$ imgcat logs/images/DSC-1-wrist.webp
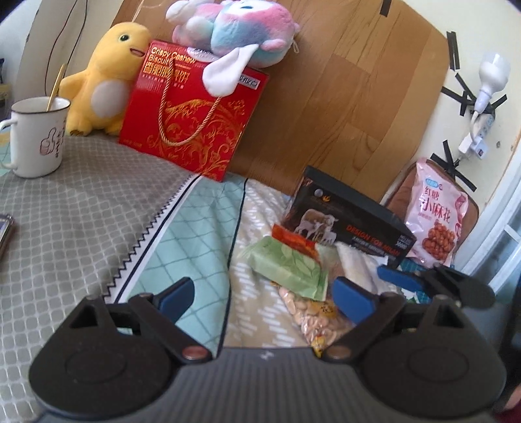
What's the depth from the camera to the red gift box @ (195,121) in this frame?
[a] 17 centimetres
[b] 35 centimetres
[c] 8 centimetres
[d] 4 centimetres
[b] 35 centimetres
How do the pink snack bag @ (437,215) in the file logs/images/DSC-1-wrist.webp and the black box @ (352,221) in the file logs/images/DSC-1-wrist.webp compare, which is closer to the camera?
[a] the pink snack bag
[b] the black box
[b] the black box
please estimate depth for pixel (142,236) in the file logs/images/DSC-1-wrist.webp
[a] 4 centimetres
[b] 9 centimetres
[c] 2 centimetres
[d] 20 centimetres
[d] 20 centimetres
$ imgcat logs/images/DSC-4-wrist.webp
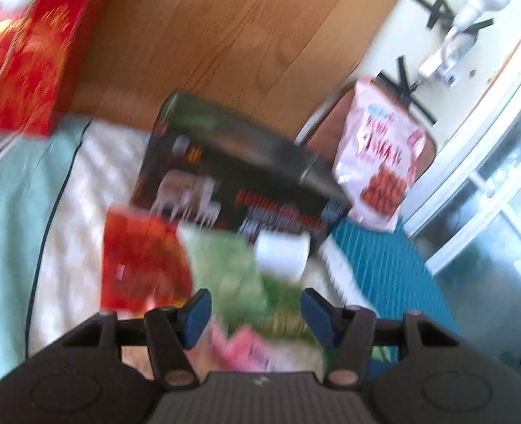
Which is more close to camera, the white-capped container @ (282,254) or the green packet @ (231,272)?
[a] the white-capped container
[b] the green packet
[b] the green packet
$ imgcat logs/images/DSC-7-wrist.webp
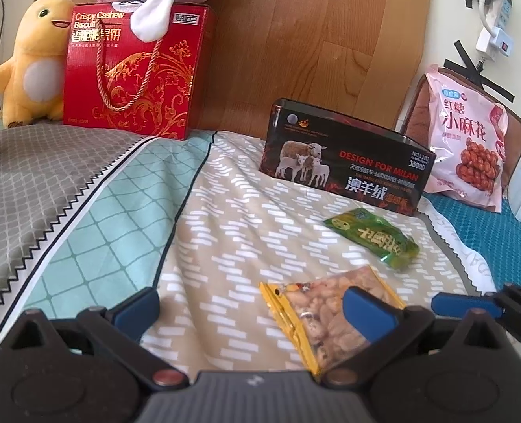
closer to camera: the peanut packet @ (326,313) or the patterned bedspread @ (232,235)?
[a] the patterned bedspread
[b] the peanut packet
[b] the peanut packet
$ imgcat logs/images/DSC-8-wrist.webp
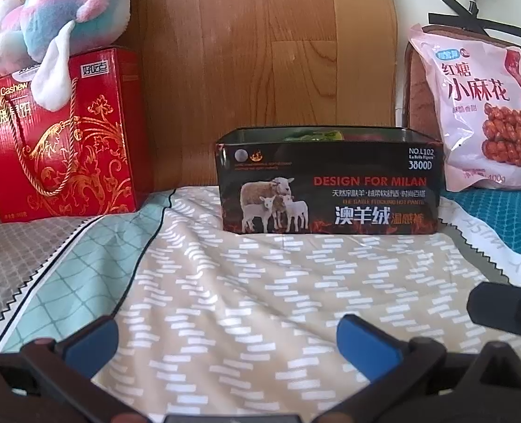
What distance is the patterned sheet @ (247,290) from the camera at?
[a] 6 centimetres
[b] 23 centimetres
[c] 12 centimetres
[b] 23 centimetres
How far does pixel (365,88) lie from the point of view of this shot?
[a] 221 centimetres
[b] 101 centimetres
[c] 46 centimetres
[c] 46 centimetres
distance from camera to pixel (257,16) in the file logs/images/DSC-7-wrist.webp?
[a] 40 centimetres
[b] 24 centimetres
[a] 40 centimetres
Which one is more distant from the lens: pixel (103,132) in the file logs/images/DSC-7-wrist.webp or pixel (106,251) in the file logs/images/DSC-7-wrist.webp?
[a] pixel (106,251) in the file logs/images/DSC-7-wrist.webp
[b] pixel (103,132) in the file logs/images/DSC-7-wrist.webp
[b] pixel (103,132) in the file logs/images/DSC-7-wrist.webp
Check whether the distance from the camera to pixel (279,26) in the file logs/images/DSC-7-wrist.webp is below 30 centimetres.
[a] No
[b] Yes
[a] No
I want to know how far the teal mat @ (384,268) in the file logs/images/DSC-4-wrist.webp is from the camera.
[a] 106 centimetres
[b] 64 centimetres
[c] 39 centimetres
[c] 39 centimetres
